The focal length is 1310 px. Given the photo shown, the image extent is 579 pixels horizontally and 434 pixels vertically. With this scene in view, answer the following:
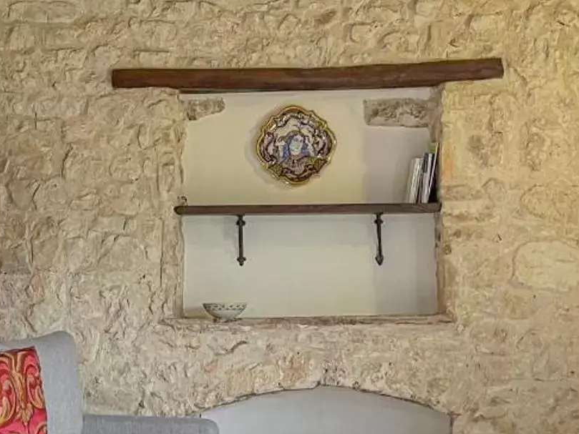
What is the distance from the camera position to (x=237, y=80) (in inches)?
246

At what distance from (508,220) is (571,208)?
289mm

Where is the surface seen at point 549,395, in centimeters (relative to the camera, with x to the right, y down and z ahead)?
(119, 82, 613)

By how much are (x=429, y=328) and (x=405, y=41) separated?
53.1 inches

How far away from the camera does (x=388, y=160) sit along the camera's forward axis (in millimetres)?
6487

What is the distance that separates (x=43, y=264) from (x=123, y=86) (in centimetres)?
94

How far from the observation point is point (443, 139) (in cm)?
621

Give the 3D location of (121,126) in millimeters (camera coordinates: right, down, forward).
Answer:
(-813, -435, 6277)

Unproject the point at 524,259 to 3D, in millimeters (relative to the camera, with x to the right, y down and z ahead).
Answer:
(1077, 198, 6150)

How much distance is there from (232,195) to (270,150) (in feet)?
0.95

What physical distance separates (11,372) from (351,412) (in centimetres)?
234

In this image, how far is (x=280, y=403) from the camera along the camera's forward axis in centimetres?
656

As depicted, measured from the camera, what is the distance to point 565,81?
617cm

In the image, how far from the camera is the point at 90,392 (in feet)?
20.5

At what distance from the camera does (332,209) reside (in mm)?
6206

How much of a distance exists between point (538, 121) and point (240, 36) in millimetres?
1446

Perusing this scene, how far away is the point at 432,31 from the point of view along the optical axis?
6219 mm

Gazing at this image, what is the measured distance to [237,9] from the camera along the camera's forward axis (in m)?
6.28
